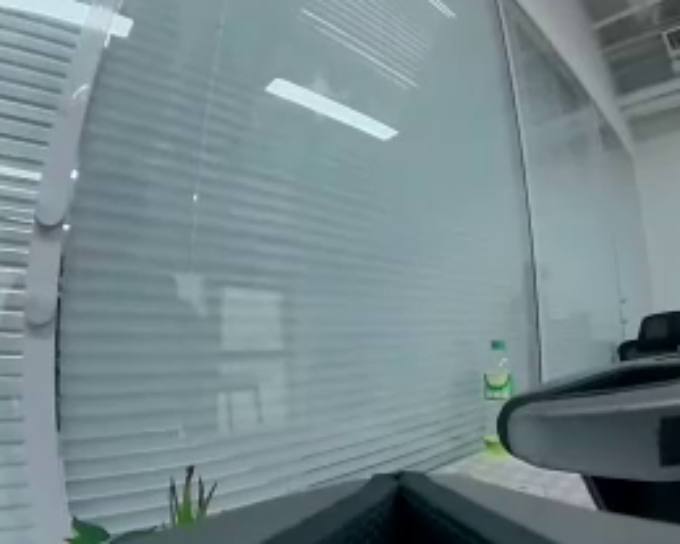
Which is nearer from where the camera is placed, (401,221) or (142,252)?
(142,252)

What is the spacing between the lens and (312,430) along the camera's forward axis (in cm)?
55.8

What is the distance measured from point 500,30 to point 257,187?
1.150 meters

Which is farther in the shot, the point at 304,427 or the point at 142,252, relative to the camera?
the point at 304,427

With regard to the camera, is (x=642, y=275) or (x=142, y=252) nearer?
(x=142, y=252)

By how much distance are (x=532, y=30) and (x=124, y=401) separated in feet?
6.083

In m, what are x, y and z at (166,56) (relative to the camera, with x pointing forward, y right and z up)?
(0.479, -0.239, 0.288)

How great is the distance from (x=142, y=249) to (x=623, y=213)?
2.464 meters

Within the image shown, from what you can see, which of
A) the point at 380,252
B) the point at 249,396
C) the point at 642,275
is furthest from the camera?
the point at 642,275

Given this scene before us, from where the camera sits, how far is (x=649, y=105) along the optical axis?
2316mm

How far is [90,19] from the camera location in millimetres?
395

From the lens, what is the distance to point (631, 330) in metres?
1.763

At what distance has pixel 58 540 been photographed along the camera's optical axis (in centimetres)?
31.0

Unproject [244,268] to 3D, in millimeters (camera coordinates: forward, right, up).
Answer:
(526, -128, 5)

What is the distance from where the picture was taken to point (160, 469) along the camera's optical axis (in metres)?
0.421

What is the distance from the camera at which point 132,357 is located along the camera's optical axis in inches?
16.66

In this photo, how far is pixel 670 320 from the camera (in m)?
1.387

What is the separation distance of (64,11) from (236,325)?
45.3 centimetres

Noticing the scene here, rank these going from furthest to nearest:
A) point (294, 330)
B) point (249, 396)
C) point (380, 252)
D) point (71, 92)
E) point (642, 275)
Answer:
point (642, 275) > point (380, 252) > point (294, 330) > point (249, 396) > point (71, 92)

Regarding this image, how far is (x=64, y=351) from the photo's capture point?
0.376 m

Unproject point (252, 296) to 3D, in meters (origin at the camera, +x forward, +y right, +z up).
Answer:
(0.529, -0.118, -0.033)

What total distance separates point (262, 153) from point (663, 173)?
10.667ft

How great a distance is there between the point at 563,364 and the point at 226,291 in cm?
105.9
